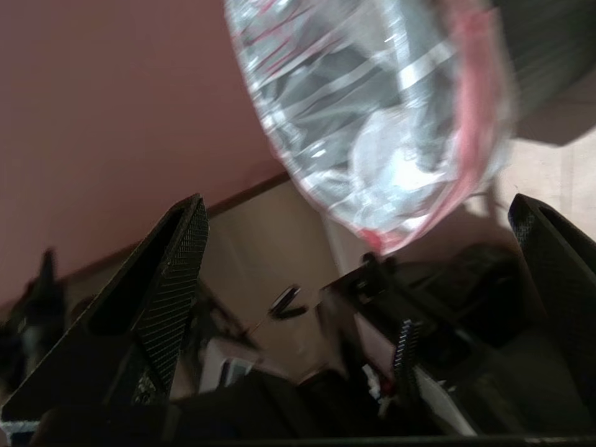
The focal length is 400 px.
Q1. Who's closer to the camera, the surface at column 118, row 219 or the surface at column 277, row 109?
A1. the surface at column 277, row 109

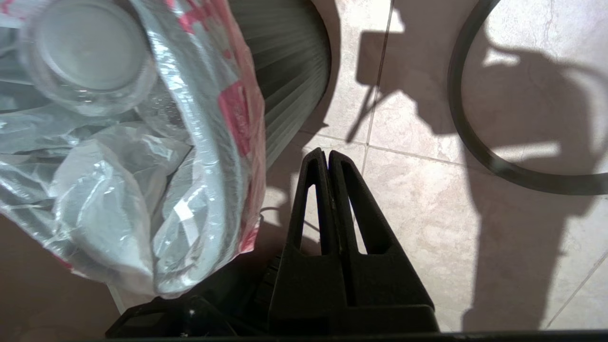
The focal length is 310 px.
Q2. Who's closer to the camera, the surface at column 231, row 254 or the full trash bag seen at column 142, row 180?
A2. the surface at column 231, row 254

